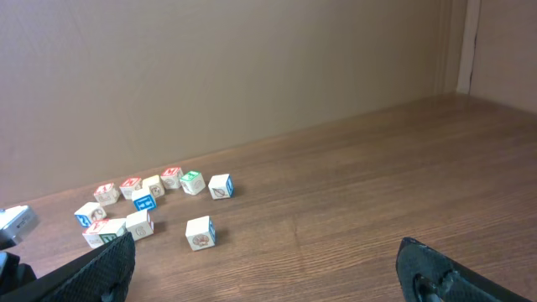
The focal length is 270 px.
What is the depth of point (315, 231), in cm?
34.3
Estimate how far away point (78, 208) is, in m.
0.532
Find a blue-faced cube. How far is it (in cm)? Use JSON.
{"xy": [90, 213], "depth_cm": 45.4}
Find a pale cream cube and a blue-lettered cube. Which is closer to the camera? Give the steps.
Pale cream cube: pixel (140, 226), depth: about 39.7 cm
Blue-lettered cube: pixel (221, 184), depth: about 44.4 cm
Depths: 39.7 < 44.4
Answer: pale cream cube
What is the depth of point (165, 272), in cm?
33.6
